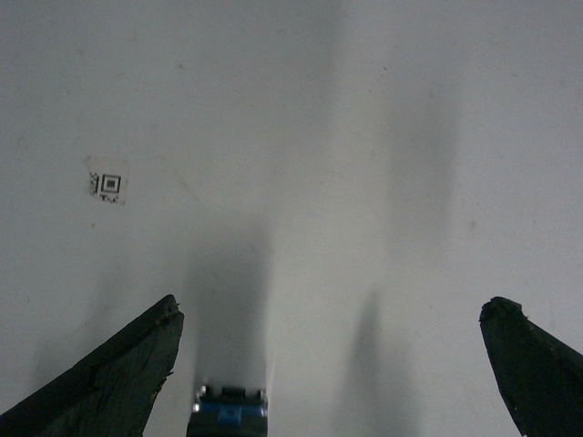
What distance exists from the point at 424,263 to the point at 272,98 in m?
0.108

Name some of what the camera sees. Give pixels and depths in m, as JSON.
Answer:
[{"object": "small printed code tag", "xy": [107, 185], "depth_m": 0.161}]

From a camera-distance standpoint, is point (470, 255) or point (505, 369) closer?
point (505, 369)

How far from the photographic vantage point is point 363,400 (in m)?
0.166

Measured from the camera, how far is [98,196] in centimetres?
16.0

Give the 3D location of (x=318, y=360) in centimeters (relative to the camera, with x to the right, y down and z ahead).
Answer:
(0.9, 6.2, 16.5)

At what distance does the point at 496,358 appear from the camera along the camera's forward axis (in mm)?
94

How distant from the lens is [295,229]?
0.554 feet

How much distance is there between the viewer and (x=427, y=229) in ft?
0.582

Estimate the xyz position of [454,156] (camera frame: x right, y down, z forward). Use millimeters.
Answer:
(78, -35, 183)

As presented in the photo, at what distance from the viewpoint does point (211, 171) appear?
16.7 cm

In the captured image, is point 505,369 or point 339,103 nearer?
point 505,369

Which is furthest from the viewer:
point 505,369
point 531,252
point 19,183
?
point 531,252

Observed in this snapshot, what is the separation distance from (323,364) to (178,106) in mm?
136

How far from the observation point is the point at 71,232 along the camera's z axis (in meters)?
0.157

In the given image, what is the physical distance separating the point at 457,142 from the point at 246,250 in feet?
0.390

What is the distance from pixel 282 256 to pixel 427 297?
0.237ft

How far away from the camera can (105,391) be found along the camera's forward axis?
0.232 ft
